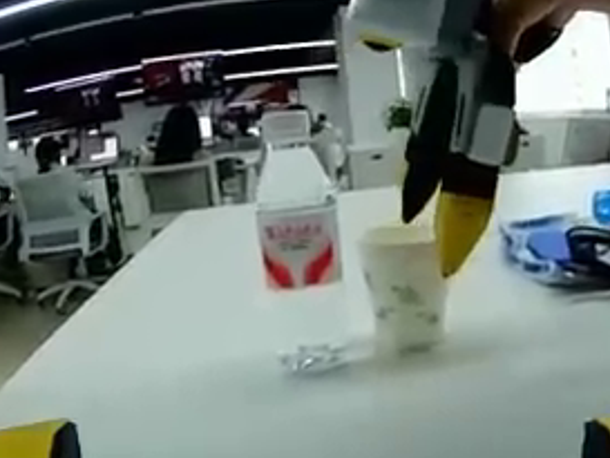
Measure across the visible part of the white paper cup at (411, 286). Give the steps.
Physical size: about 5.5 cm
Opposite edges: (369, 294), (444, 281)
Size in the image = sqrt((444 - 369)^2 + (294 - 281)^2) = 76 px
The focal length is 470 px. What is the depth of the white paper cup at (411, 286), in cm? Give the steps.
Depth = focal length * physical size / size in the image = 470 * 5.5 / 76 = 34.0 cm
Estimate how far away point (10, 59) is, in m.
4.214
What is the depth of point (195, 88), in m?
3.335
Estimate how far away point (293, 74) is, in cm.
512.0
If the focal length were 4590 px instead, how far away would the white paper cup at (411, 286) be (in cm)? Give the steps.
Depth = focal length * physical size / size in the image = 4590 * 5.5 / 76 = 332.2 cm
